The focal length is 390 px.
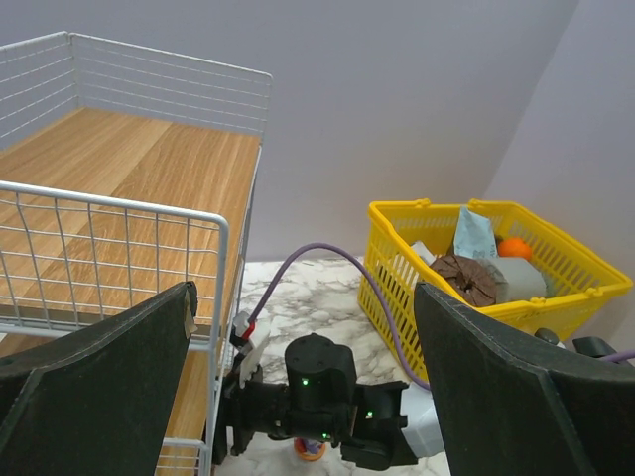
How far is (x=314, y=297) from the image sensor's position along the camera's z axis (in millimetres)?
868

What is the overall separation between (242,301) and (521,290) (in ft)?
1.742

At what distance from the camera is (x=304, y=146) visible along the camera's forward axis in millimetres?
816

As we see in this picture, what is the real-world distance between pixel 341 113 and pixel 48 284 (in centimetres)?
69.8

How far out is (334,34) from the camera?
27.85 inches

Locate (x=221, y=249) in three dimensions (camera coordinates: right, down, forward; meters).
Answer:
(-0.041, 0.003, 0.164)

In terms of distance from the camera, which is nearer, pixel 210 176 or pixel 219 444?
pixel 210 176

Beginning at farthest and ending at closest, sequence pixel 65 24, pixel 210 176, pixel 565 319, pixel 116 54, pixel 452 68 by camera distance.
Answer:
pixel 452 68 > pixel 565 319 > pixel 65 24 > pixel 116 54 > pixel 210 176

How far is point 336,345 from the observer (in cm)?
41.5

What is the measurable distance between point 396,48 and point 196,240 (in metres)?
0.678

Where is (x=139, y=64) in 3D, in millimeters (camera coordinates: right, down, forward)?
(-182, -179, 387)

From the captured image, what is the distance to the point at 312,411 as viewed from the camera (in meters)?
0.413

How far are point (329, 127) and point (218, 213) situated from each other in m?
0.580

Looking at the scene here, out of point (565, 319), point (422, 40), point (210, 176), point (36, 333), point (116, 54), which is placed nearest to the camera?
point (36, 333)

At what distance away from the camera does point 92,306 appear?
0.619ft

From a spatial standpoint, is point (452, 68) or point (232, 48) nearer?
point (232, 48)

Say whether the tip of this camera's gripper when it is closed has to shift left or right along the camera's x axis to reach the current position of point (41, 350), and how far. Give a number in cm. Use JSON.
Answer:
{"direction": "left", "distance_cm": 5.6}

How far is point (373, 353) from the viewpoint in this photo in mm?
767

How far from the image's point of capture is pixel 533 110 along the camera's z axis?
951 mm

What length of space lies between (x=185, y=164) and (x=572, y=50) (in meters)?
0.926

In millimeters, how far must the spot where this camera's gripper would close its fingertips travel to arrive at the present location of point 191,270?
103

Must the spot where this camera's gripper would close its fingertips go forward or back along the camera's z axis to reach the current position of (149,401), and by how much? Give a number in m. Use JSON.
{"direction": "back", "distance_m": 0.039}

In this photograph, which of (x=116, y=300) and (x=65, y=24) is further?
(x=65, y=24)

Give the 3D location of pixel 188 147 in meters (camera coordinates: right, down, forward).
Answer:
(-0.127, -0.092, 0.372)

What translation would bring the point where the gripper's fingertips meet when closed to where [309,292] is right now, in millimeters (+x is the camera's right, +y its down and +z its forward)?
(-19, 93, 731)

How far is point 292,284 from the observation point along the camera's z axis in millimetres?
891

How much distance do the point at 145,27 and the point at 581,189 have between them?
3.020 feet
